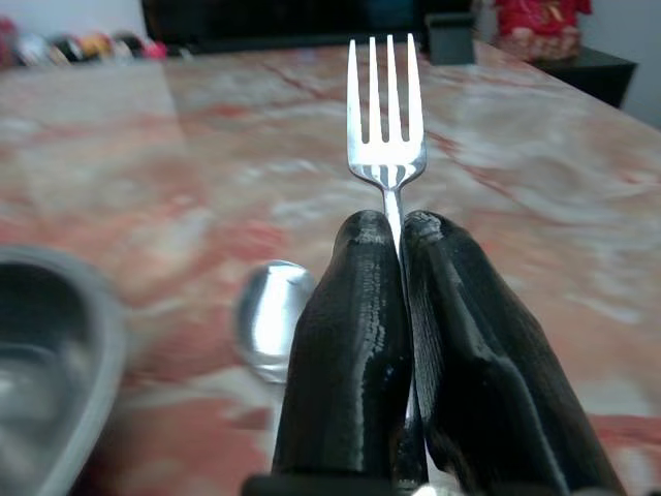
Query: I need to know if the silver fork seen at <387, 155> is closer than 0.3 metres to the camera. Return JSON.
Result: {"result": true}
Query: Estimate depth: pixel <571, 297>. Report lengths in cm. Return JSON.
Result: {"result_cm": 20.9}
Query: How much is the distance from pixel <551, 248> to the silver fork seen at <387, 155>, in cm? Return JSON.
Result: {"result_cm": 16.8}
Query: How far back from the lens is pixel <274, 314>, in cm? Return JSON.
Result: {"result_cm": 17.9}
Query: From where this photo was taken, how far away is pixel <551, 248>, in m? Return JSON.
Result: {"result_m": 0.242}
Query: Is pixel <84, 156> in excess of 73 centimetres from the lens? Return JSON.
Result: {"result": false}
